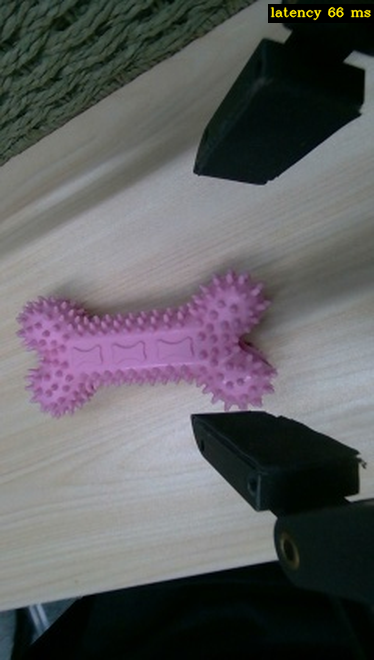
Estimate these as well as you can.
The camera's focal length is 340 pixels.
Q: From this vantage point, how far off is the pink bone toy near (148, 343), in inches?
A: 6 in
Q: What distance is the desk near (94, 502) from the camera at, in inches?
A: 8 in
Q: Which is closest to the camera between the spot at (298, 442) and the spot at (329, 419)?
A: the spot at (298, 442)
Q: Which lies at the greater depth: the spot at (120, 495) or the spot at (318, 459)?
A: the spot at (120, 495)
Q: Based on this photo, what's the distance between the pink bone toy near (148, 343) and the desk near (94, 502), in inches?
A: 4 in
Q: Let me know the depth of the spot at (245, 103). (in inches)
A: 3 in
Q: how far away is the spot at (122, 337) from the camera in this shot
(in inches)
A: 6 in
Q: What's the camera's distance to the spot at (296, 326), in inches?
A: 6 in
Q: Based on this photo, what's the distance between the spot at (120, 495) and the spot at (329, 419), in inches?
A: 5 in
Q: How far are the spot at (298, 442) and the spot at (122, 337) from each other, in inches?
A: 4 in
